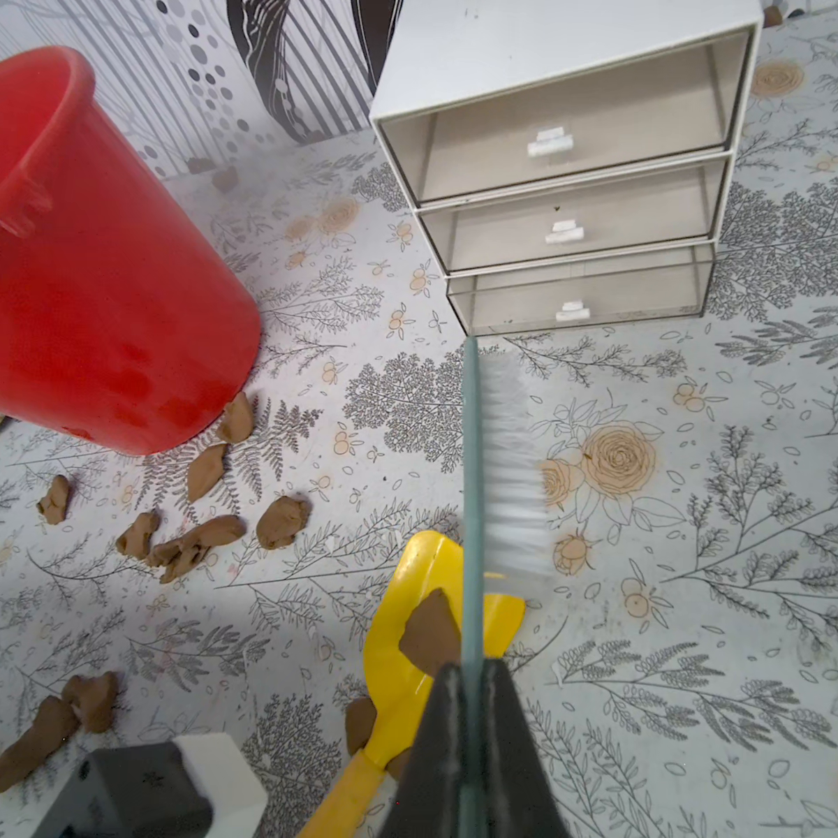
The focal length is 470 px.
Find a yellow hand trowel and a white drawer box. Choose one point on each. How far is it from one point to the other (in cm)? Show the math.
Yellow hand trowel: pixel (429, 568), depth ≈ 24.7 cm
White drawer box: pixel (638, 286), depth ≈ 27.1 cm
Gap in the image plane ≈ 18.7 cm
Depth gap = 27.1 − 24.7 = 2.4 cm
Straight-line distance = √(gap in the image plane² + depth gap²) = √(18.7² + 2.4²) = 18.9 cm
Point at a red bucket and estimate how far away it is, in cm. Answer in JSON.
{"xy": [70, 312], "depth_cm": 25.4}
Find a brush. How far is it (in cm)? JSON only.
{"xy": [508, 539], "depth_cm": 11.0}
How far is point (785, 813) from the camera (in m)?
0.186
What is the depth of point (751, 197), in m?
0.311
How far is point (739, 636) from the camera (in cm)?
21.4
